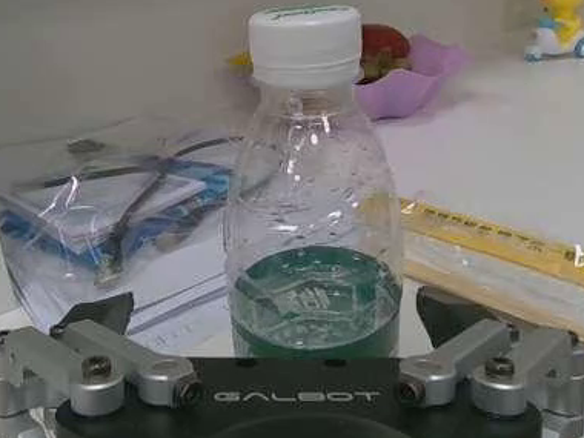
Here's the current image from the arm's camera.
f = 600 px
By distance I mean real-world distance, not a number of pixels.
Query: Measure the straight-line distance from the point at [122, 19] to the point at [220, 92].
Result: 14.4 centimeters.
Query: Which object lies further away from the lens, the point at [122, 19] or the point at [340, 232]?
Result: The point at [122, 19].
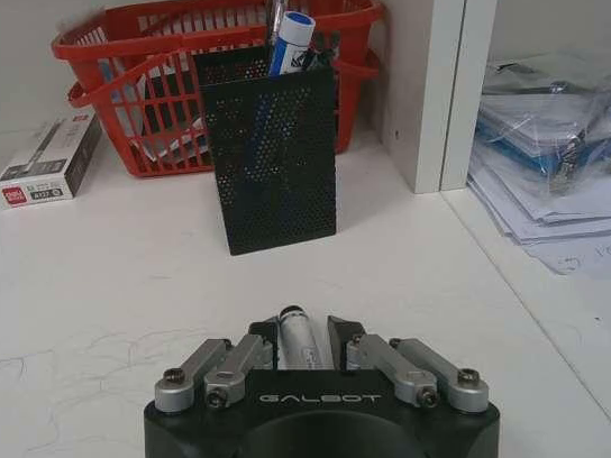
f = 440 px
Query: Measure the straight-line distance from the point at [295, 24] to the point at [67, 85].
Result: 37.3 centimeters.
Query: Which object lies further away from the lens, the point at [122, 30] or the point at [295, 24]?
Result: The point at [122, 30].
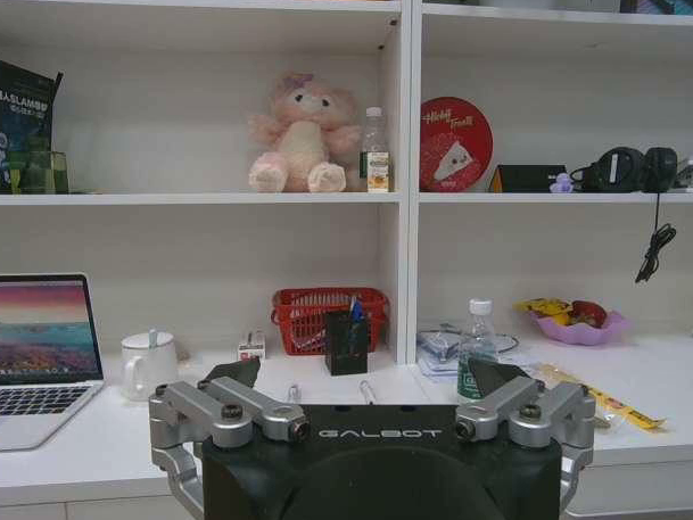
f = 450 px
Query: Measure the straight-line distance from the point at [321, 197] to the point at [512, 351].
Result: 52.2 centimeters.
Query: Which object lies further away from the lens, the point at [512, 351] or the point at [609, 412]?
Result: The point at [512, 351].
